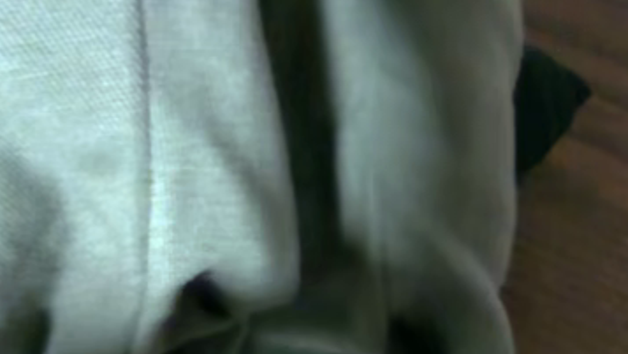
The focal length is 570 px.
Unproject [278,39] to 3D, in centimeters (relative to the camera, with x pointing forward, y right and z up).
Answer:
(9.2, -0.6, 2.2)

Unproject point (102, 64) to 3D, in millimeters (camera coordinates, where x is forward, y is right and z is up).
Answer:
(66, -25, 13)

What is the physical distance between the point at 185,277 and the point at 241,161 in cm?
1.7

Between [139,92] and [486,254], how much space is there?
0.064m

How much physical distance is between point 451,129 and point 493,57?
0.050 ft

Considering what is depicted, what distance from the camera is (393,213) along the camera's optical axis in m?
0.093

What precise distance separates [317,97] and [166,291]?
0.039 metres

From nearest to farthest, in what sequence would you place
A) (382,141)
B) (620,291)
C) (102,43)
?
(102,43) → (382,141) → (620,291)

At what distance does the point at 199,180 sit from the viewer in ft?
0.237

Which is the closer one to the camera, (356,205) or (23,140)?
(23,140)

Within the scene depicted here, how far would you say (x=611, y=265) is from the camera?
12.8cm

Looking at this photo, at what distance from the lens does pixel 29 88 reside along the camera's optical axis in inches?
2.54

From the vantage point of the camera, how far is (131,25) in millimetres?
65

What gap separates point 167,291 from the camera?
7.5cm

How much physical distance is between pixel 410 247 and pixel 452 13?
3.8cm

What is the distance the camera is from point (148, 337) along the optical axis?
77 millimetres

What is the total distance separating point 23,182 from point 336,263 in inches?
1.97

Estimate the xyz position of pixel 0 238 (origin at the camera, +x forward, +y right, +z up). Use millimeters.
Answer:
(67, -38, -8)

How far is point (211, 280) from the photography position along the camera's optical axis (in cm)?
7.8

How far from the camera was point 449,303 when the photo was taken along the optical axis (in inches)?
3.68

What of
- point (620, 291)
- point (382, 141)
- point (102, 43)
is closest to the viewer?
point (102, 43)

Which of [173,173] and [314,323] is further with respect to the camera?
[314,323]

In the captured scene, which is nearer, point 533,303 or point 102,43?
point 102,43
